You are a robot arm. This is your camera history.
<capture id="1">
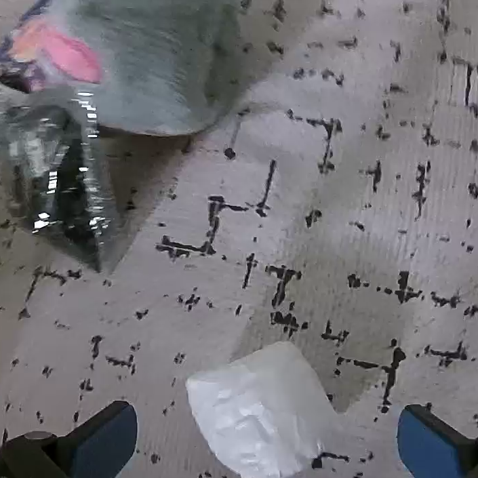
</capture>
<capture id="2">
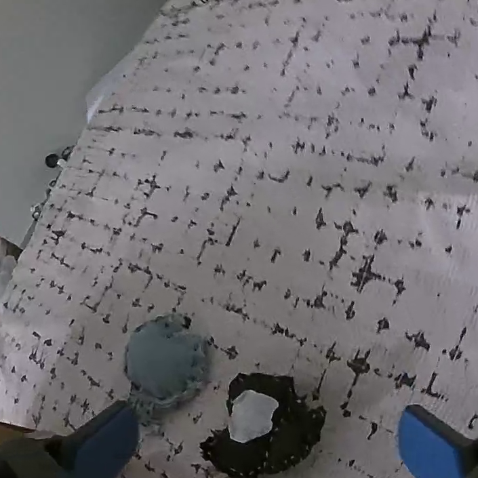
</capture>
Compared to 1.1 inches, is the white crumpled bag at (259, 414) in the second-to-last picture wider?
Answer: yes
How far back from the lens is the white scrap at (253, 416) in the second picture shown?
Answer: roughly 9.4 inches
